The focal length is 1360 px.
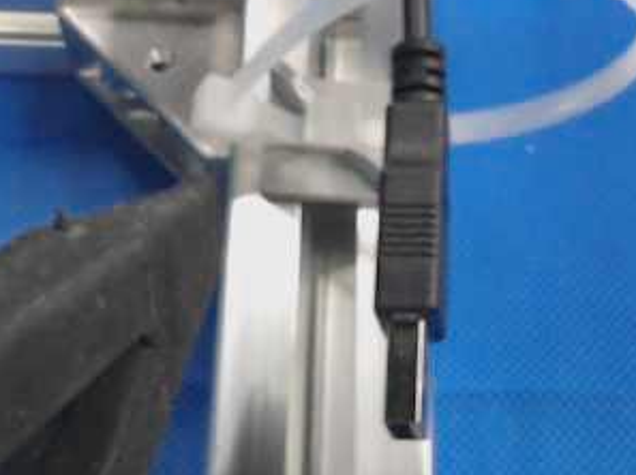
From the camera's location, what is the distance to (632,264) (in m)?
0.22

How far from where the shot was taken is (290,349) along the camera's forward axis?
0.19m

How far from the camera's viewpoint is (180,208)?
0.463 ft

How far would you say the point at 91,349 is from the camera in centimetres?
11.5

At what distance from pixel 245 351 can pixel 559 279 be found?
0.196 ft

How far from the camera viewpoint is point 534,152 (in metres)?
0.23

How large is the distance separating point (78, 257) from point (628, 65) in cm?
8.9

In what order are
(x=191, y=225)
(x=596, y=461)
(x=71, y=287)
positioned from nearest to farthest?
(x=71, y=287) → (x=191, y=225) → (x=596, y=461)

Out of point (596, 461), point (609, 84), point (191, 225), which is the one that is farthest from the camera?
point (596, 461)

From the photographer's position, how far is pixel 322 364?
193 millimetres

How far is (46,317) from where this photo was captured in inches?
4.11

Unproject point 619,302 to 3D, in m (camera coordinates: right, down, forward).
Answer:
(0.049, 0.011, 0.221)

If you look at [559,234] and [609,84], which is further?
[559,234]

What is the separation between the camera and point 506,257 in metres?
0.22

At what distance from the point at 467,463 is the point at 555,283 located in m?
0.03

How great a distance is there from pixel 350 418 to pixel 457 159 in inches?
2.45

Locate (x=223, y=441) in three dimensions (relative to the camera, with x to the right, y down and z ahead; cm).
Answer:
(-1.2, 2.7, 18.5)

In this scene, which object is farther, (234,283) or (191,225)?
(234,283)

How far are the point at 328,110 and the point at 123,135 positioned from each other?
0.165 ft

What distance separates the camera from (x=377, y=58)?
20.8cm

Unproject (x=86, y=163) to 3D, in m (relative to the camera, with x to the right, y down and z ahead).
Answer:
(-0.038, -0.012, 0.230)

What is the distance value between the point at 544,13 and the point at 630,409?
7.7 cm
